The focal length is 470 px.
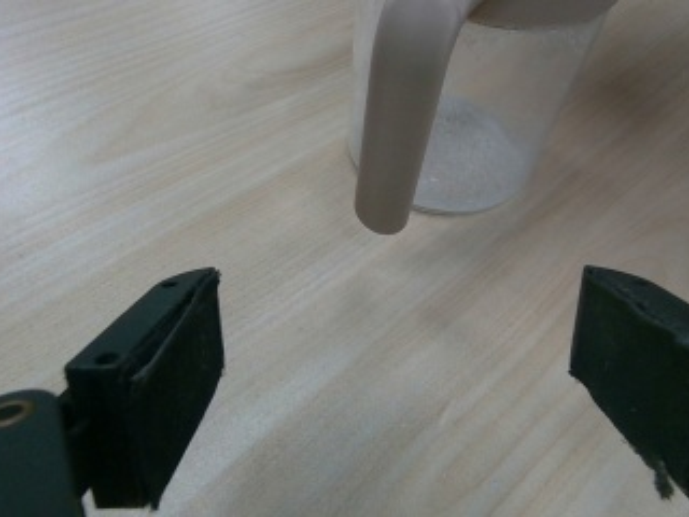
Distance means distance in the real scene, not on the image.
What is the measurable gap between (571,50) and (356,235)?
0.296ft

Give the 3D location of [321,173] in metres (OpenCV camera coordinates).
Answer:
(-0.009, -0.035, 0.192)

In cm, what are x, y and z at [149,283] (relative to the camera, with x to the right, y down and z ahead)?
(-6.5, 0.8, 15.7)

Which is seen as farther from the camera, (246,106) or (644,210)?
(246,106)

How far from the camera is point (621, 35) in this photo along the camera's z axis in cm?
27.1

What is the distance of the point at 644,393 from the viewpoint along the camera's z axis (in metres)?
0.074

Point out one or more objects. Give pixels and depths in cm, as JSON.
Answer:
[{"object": "jug", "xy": [466, 141], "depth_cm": 15.2}]

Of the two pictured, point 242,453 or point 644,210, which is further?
point 644,210

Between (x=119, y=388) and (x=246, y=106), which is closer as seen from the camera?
(x=119, y=388)

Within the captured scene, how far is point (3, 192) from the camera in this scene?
6.99 inches

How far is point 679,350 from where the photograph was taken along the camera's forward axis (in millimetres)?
66

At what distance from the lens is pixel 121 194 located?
0.180m

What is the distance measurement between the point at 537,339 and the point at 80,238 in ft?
0.525

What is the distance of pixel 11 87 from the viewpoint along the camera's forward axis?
8.45 inches

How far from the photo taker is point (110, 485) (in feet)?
0.216

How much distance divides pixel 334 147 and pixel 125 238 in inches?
3.54

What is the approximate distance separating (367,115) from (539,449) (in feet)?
0.341

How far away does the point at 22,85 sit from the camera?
0.710ft
